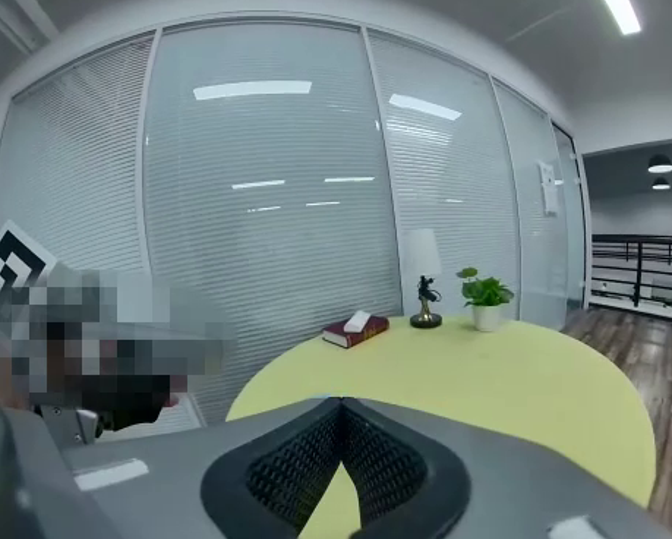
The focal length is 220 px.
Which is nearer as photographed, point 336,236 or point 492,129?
point 336,236

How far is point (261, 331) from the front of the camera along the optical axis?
0.906 meters

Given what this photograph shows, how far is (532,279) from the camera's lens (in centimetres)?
147.2

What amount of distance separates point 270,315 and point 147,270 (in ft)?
1.811

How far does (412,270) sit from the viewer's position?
2.758 ft

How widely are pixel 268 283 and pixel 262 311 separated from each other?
0.398 ft

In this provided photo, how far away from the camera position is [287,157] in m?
0.899

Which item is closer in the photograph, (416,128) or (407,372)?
(407,372)

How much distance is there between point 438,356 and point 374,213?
0.697m

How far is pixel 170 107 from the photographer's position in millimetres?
729

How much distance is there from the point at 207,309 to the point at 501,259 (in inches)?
69.38

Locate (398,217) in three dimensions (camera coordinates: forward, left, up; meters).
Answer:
(1.059, -0.309, 0.259)

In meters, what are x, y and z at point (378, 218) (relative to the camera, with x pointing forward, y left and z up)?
(1.036, -0.201, 0.242)

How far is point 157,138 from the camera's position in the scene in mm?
727

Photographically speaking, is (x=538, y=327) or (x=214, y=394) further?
(x=214, y=394)

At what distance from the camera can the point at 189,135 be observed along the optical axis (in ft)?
2.524

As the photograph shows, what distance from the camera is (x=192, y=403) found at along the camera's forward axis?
82.2 centimetres

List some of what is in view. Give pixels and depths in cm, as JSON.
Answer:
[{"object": "table", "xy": [519, 375], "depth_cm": 40.3}]
